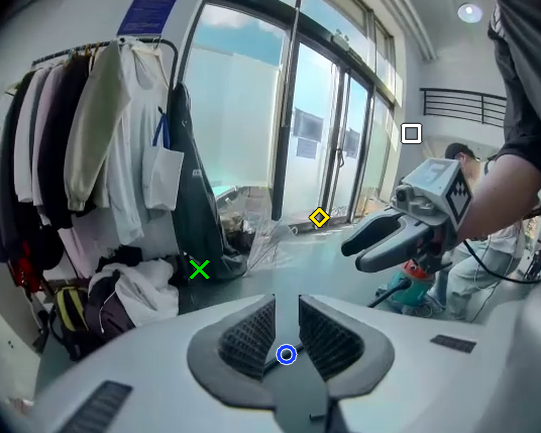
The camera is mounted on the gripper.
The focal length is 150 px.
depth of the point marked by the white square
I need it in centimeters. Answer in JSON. {"answer_cm": 223}
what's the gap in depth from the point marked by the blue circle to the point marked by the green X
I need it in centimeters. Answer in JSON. {"answer_cm": 56}
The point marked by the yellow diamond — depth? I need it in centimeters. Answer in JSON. {"answer_cm": 209}
